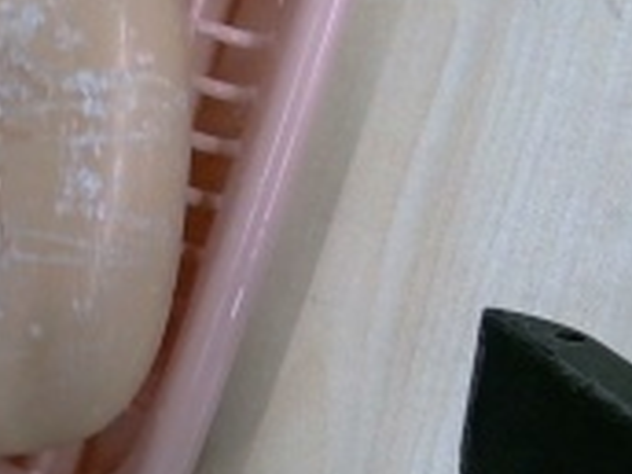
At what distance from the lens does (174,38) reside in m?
0.12

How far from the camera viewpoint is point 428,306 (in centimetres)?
16.3

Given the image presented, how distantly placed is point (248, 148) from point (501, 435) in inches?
2.37

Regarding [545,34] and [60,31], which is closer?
[60,31]

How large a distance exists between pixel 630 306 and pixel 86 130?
0.364 ft

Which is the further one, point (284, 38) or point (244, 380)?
point (244, 380)

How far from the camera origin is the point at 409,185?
0.16m

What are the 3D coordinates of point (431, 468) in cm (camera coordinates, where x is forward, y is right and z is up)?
(16.1, 2.2, -4.6)

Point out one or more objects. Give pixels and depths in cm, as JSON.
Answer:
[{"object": "pink soap dish", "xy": [251, 207], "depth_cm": 12.8}, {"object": "peach soap bar", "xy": [12, 148], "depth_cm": 11.2}]

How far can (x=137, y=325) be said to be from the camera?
119 mm

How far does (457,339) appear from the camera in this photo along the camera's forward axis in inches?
6.43

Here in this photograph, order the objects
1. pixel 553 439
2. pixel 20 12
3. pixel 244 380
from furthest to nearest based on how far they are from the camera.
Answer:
pixel 244 380 → pixel 20 12 → pixel 553 439

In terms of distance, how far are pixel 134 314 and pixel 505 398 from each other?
0.05m

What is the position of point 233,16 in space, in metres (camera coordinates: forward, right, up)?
(0.155, -0.016, 0.042)

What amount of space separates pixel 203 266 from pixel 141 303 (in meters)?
0.01

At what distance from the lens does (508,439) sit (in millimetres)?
93

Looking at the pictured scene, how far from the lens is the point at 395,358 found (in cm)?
16.1

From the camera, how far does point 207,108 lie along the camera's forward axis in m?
0.14
